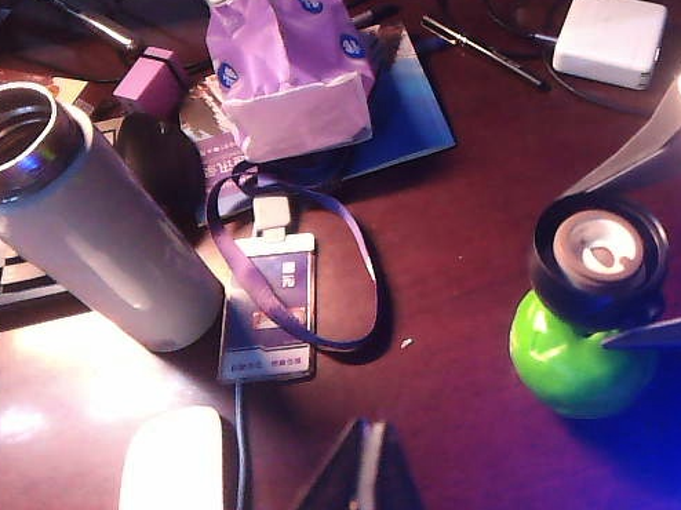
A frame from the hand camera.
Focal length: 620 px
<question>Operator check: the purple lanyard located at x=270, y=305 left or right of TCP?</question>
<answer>left</answer>
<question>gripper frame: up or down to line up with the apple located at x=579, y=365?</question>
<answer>down</answer>
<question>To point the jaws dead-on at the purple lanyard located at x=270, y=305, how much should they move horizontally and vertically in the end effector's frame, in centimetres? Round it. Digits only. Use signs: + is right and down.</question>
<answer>-10, 20</answer>
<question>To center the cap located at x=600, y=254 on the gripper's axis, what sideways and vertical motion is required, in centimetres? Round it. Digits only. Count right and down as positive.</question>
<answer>9, 10</answer>
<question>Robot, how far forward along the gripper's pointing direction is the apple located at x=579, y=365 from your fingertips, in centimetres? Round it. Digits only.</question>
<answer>18</answer>
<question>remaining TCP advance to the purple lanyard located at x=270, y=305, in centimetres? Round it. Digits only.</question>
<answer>26</answer>
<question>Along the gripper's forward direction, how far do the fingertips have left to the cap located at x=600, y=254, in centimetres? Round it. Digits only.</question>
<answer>18</answer>
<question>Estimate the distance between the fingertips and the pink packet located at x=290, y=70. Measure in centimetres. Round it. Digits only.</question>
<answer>37</answer>
